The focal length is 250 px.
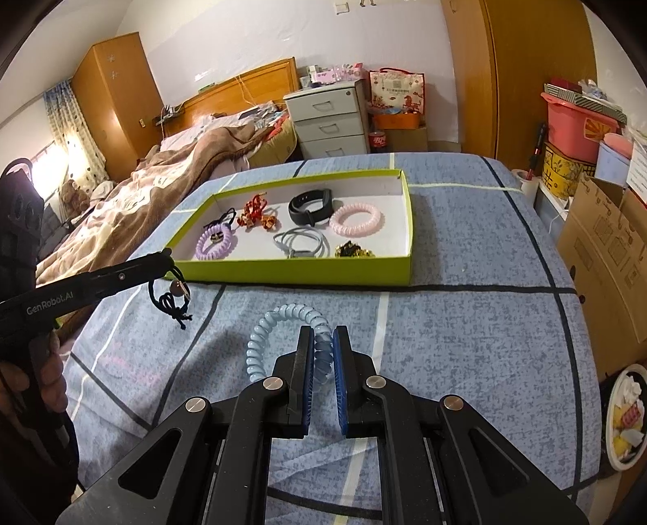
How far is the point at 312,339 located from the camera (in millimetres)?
107

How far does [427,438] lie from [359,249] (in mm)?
169

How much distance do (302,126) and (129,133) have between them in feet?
5.402

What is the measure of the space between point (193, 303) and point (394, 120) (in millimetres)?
1527

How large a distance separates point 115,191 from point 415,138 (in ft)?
7.088

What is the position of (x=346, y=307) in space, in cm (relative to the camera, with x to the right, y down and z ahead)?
(1.8, 3.4, 19.0)

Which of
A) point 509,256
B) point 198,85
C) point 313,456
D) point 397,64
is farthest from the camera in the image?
point 198,85

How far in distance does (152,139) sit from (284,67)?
1.407 m

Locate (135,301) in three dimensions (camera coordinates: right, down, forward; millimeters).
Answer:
(-244, 49, 256)

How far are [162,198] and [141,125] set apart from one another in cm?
176.9

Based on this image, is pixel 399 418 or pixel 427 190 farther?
pixel 427 190

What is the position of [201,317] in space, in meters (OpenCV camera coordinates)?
(-0.115, 0.052, 0.214)

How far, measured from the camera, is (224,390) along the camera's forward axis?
157 mm

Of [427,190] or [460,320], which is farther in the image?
[427,190]

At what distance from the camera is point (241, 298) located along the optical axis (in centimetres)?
22.0

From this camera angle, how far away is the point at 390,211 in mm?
267

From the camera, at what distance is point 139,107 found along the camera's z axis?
1494mm

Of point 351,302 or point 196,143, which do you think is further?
point 196,143

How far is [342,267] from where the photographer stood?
0.616 feet

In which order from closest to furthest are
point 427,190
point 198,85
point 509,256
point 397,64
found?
1. point 509,256
2. point 427,190
3. point 397,64
4. point 198,85

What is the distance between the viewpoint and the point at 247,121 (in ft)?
4.326

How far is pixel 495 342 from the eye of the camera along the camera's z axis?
0.136 meters

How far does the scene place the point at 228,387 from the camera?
6.22 inches
